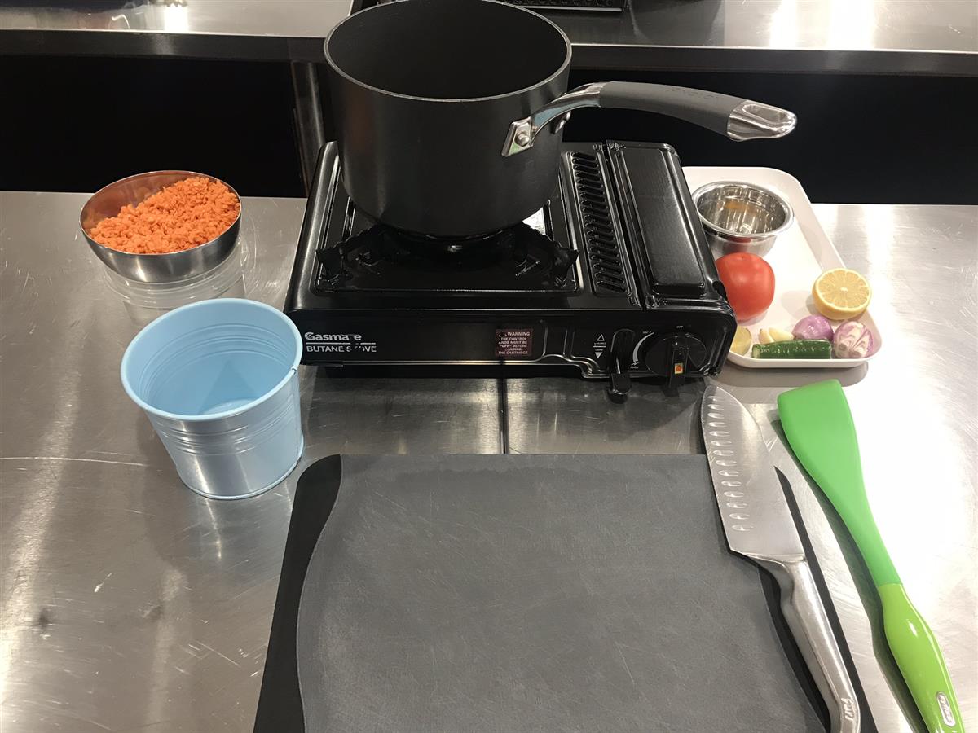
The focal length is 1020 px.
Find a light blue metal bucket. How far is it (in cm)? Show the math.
Pixel: (221, 394)
Endpoints: (187, 306), (258, 492)
Size in the image = √((258 - 187)² + (492 - 306)²) = 199 px
True size ≈ 15.1 cm
Depth = focal length × true size / size in the image = 1020 × 15.1 / 199 = 77.4 cm
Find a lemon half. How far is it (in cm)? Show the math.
Pixel: (841, 294)
Endpoints: (812, 292), (871, 296)
Size in the image = √((871 - 812)² + (296 - 292)²) = 59 px
True size ≈ 5.4 cm
Depth = focal length × true size / size in the image = 1020 × 5.4 / 59 = 93.4 cm
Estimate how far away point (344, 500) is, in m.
0.79
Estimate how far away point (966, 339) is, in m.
0.94
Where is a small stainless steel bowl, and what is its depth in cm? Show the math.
Pixel: (153, 262)
Endpoints: (85, 204), (222, 260)
Size in the image = √((222 - 85)² + (260 - 204)²) = 148 px
True size ≈ 13.3 cm
Depth = focal length × true size / size in the image = 1020 × 13.3 / 148 = 91.7 cm
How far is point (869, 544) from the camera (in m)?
0.77
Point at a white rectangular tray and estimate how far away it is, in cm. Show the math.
Pixel: (788, 264)
Endpoints: (755, 168), (823, 367)
Size in the image = √((823 - 755)² + (367 - 168)²) = 210 px
True size ≈ 20.6 cm
Depth = focal length × true size / size in the image = 1020 × 20.6 / 210 = 100.1 cm
